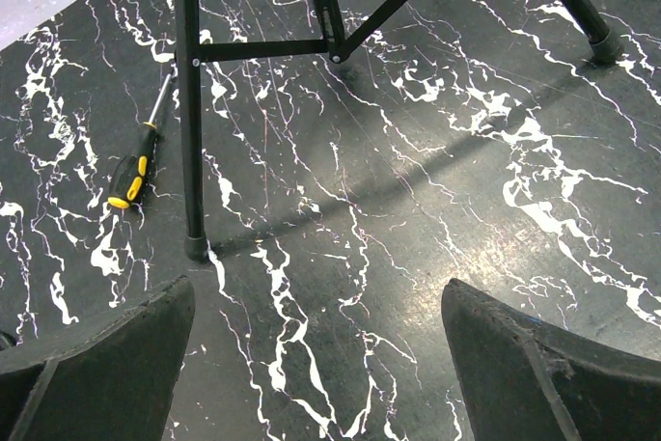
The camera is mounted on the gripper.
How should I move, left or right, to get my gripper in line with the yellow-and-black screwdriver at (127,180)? left
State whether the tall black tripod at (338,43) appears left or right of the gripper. right
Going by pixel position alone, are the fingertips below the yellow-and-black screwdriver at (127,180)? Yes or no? yes
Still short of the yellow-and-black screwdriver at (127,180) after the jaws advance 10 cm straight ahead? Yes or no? yes
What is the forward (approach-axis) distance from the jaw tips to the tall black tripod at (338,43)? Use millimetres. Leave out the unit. 256
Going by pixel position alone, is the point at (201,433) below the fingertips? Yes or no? yes
